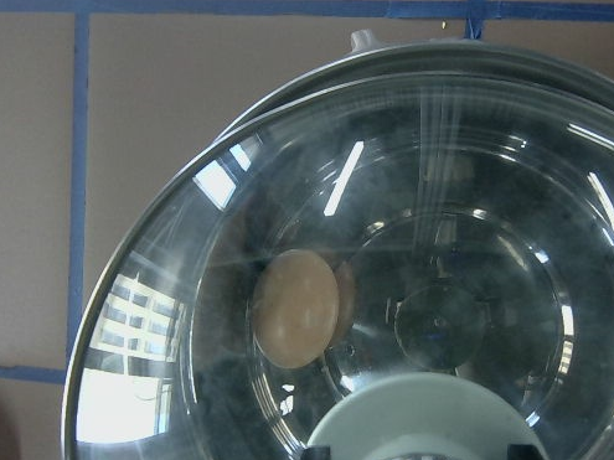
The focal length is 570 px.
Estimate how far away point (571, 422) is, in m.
0.274
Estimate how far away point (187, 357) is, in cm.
22.9
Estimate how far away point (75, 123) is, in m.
0.362
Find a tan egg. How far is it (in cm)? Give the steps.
Location: (295, 296)
Opposite edges: (288, 368), (302, 251)
Span in pixels = sqrt((302 - 288)^2 + (368 - 251)^2) = 118 px
Actual span: about 5.5 cm
Depth = focal length * actual span / span in pixels = 570 * 5.5 / 118 = 26.6 cm
